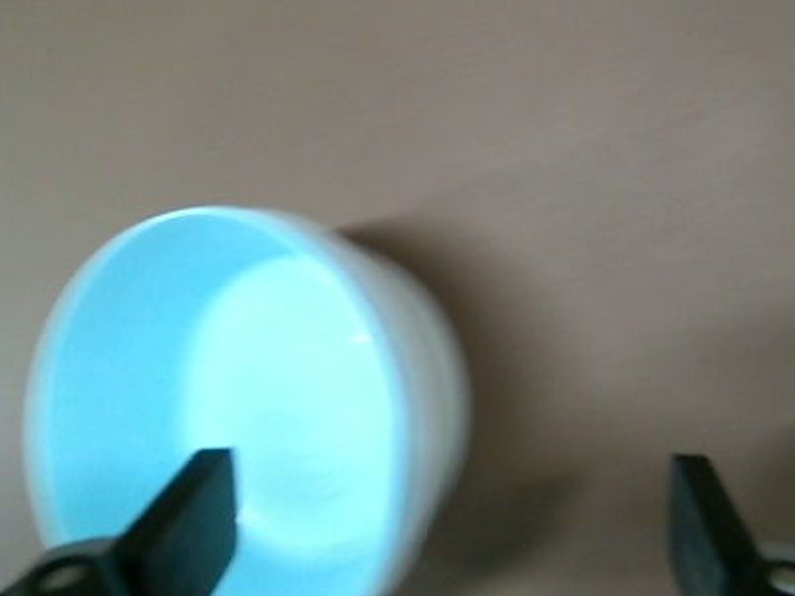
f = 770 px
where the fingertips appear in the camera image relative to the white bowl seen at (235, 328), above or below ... below
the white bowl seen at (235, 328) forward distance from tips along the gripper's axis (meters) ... 0.086
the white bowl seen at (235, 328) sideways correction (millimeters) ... left by 78
